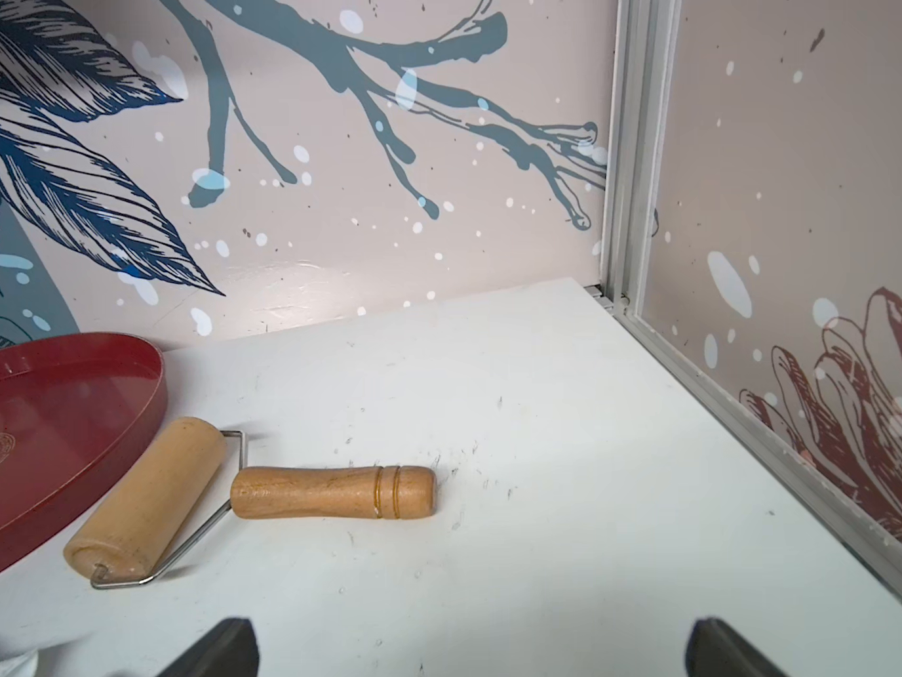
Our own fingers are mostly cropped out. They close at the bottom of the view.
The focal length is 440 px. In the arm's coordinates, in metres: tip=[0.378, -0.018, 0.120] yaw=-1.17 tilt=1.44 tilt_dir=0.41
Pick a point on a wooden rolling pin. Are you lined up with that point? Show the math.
Wooden rolling pin: pixel (125, 536)
Going straight down, the gripper lands: below the picture
Gap right in the picture ≈ -0.184 m
Gap up in the picture ≈ 0.096 m
Picture right, in the arm's axes = (cos(yaw), sin(yaw)) = (cos(-1.17), sin(-1.17)) = (0.390, -0.921)
Picture up, in the arm's axes = (-sin(yaw), cos(yaw)) = (0.921, 0.390)
Move = gap right × picture right + gap up × picture up = -0.184 × (0.390, -0.921) + 0.096 × (0.921, 0.390) = (0.017, 0.207) m
Target = tip + move = (0.378, -0.018) + (0.017, 0.207) = (0.395, 0.189) m
Length of the move = √(0.017² + 0.207²) = 0.208 m
Lined up (within 0.02 m)? 0.208 ≥ 0.02, so no
